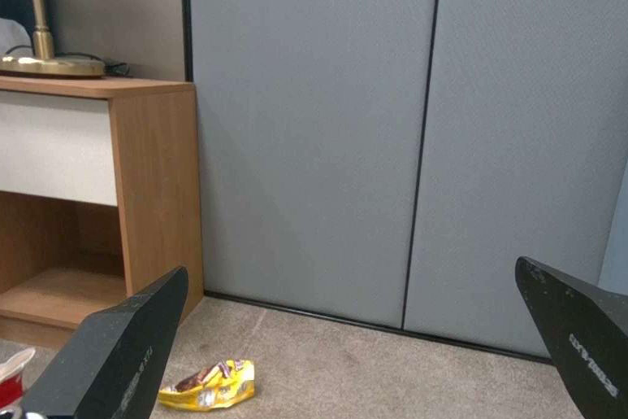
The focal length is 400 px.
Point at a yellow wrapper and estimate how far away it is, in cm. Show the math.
Position in the image: (209, 385)
Endpoints: (171, 409), (254, 371)
Size in the image = √((254 - 171)² + (409 - 371)²) = 91 px
True size ≈ 16.3 cm
Depth = focal length × true size / size in the image = 400 × 16.3 / 91 = 71.6 cm
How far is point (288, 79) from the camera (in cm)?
89.9
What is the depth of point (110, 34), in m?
0.97
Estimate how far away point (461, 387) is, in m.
0.84
